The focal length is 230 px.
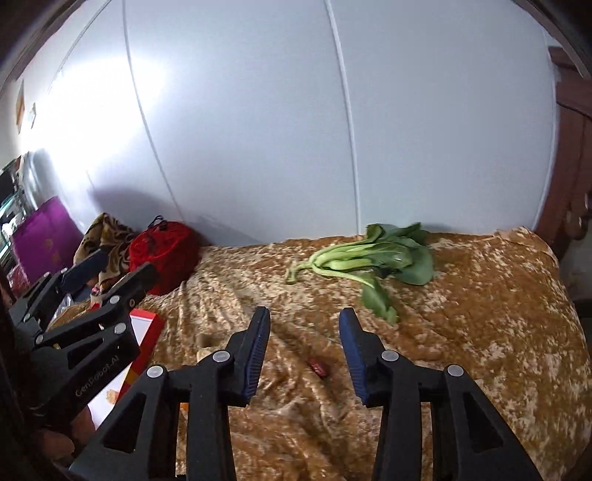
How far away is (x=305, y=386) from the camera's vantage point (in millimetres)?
237

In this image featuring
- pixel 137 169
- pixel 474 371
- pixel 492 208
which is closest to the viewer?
pixel 474 371

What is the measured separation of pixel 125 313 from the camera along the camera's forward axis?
0.094 m

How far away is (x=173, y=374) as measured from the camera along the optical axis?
66 millimetres

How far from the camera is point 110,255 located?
453 mm

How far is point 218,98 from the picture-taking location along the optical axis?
11.61 inches

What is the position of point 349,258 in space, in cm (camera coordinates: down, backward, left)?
(1.0, -36.0, -7.7)

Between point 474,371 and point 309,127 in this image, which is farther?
point 309,127

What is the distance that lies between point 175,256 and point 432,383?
0.455m

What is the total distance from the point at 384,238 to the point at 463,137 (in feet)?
0.707

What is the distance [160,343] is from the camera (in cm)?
31.1

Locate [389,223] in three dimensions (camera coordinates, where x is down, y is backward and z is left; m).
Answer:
(-0.052, -0.389, -0.160)

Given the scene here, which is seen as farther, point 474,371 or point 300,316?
point 300,316

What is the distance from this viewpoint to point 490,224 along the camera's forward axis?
1.065 ft

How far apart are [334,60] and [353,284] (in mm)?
341

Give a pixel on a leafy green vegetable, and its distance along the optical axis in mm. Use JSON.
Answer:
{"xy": [366, 259], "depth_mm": 346}

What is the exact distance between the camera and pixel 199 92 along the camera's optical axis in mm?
289

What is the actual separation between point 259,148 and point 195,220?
0.797 ft
